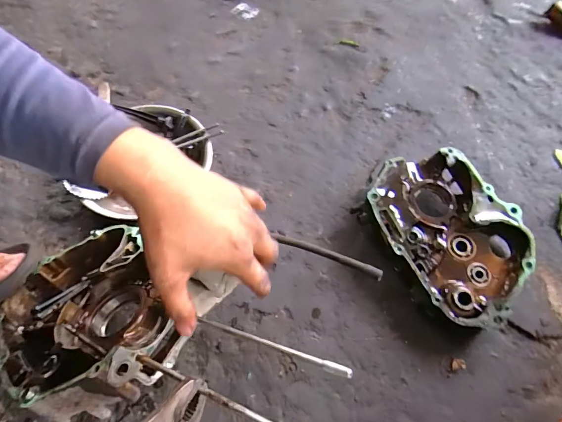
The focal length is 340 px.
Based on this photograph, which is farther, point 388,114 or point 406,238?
point 388,114

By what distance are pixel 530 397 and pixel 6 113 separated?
595 mm

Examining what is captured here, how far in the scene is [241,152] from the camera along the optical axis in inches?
23.05

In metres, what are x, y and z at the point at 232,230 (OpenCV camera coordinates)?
(-0.038, 0.015, 0.267)

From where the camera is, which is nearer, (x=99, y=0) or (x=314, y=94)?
(x=314, y=94)

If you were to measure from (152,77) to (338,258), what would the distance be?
53.2 cm

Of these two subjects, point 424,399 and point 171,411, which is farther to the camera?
point 424,399

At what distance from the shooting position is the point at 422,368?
1.418 ft

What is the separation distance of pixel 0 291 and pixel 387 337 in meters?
0.47

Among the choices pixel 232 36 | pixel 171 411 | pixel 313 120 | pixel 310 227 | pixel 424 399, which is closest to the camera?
pixel 171 411

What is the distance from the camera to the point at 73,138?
225 millimetres

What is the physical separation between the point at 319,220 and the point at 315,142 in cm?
15.4

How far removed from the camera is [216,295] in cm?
35.5

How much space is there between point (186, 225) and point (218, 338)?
0.25 meters

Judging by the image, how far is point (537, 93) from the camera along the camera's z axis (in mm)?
647

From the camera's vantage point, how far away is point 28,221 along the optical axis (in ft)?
1.71

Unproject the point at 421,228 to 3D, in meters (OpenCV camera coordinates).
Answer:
(0.191, 0.024, 0.467)

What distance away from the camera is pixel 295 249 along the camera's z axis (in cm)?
49.9

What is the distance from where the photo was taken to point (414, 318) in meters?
0.46

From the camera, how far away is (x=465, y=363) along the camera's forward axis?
1.393 ft

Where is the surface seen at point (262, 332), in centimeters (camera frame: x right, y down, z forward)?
(-2.4, 15.8, 44.6)

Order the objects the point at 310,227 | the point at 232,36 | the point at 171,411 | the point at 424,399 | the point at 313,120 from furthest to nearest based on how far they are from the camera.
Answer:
1. the point at 232,36
2. the point at 313,120
3. the point at 310,227
4. the point at 424,399
5. the point at 171,411

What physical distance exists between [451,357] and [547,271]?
19.7 cm
